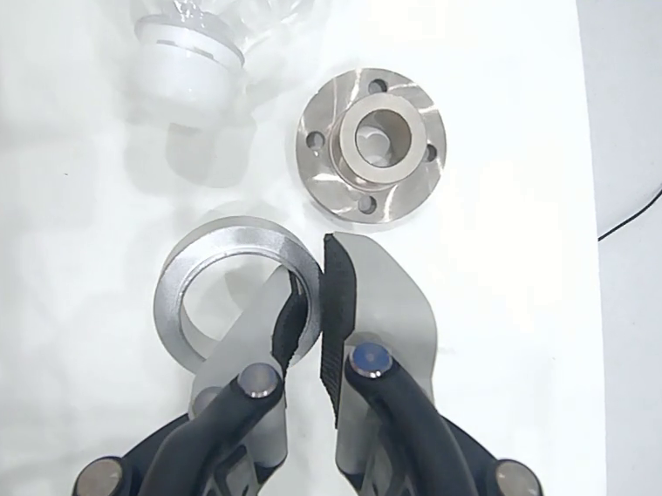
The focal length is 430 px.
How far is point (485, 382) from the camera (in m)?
0.176
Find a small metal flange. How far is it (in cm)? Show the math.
Pixel: (371, 139)
Edge pixels: (356, 221), (386, 71)
Apparent size = √((386 − 356)² + (221 − 71)²) = 153 px
Real size ≈ 5.9 cm
Depth = focal length × real size / apparent size = 430 × 5.9 / 153 = 16.6 cm
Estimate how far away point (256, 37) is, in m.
0.145
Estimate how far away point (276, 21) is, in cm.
14.5
